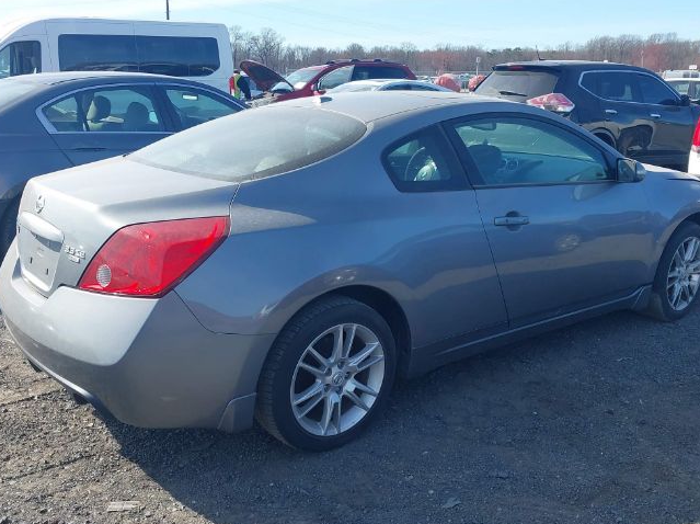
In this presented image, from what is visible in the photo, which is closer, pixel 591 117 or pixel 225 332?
pixel 225 332

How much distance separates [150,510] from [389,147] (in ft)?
6.37

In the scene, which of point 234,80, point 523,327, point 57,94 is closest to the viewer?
point 523,327

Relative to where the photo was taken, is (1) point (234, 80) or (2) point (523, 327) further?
(1) point (234, 80)

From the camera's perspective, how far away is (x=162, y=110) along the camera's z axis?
7.25m

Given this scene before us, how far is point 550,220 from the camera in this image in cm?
440

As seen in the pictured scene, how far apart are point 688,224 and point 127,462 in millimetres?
3885

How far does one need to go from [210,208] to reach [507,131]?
6.27 ft

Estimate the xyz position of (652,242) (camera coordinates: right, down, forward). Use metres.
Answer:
(1.90, -0.12, 5.06)

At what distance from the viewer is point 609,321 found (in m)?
5.40

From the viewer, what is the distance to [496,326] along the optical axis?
425cm

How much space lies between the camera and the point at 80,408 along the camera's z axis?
4.00 metres

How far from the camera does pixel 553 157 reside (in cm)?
465

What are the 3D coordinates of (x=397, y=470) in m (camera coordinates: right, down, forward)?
(0.20, 0.90, 3.47)

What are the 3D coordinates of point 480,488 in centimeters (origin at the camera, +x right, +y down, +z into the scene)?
(54, 94, 333)

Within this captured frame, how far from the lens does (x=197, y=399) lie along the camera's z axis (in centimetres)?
320

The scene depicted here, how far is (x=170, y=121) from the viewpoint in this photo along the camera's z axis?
7.28 metres

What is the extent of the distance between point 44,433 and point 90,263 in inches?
40.2

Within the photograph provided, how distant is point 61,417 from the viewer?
391 cm

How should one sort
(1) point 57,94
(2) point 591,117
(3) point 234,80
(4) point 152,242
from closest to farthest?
1. (4) point 152,242
2. (1) point 57,94
3. (2) point 591,117
4. (3) point 234,80

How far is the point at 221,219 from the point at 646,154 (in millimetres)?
8996

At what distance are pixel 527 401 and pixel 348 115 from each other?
1728 mm

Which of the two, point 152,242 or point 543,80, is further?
point 543,80
